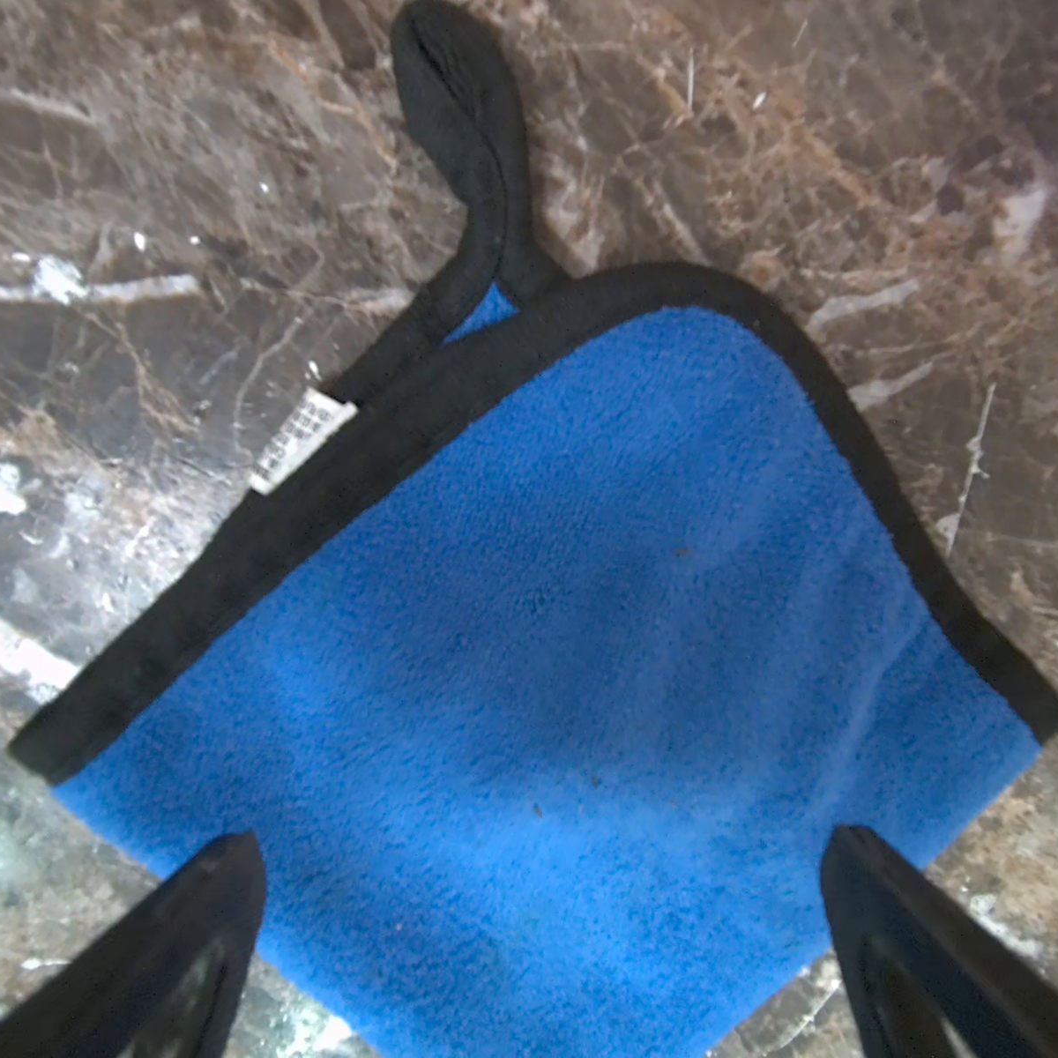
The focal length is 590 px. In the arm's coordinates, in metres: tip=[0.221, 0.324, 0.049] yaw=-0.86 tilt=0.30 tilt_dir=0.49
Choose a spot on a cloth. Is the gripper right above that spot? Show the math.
Cloth: pixel (569, 642)
Spot straight below the gripper: (537, 774)
Gap right in the image: about 0.007 m
Gap up in the image: about 0.025 m
Image right, in the arm's axes = (cos(yaw), sin(yaw)) = (cos(-0.86), sin(-0.86)) = (0.652, -0.758)
Image up, in the arm's axes = (-sin(yaw), cos(yaw)) = (0.758, 0.652)
Move = gap right * image right + gap up * image up = 0.007 * (0.652, -0.758) + 0.025 * (0.758, 0.652) = (0.024, 0.011) m
New position = tip + move = (0.221, 0.324) + (0.024, 0.011) = (0.245, 0.335) m
Distance to move = sqrt(0.024^2 + 0.011^2) = 0.026 m
Lined up (within 0.02 m)? 0.026 >= 0.02, so no
